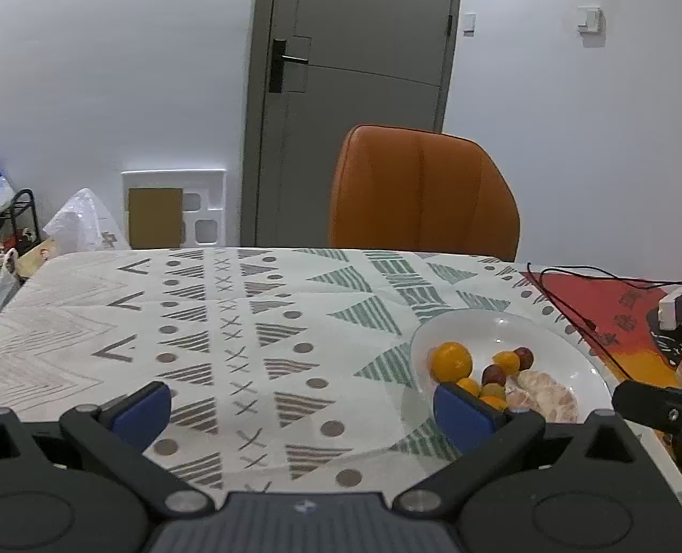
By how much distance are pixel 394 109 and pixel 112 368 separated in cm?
166.6

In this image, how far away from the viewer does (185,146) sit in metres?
1.532

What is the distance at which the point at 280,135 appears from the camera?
5.290ft

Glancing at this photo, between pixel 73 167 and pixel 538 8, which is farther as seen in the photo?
pixel 73 167

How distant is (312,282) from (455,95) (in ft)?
4.955

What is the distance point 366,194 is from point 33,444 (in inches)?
28.92

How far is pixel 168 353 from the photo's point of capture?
1.081 feet

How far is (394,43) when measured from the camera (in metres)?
1.524

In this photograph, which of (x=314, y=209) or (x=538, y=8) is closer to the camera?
(x=538, y=8)

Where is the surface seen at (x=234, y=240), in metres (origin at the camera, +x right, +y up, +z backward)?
(-0.482, 0.167, -1.773)

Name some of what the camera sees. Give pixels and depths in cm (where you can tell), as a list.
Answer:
- white plate (465,328): 38.7 cm
- orange chair (423,190): 86.6 cm
- white adapter (667,311)

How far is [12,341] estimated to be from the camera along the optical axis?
11.64 inches

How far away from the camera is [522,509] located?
2.11 inches

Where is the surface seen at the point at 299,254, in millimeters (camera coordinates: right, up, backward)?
(-57, 30, -545)

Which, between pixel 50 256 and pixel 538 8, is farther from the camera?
pixel 50 256

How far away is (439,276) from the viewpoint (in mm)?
548

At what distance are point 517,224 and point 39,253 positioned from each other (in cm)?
175.9

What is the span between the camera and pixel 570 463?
0.065m
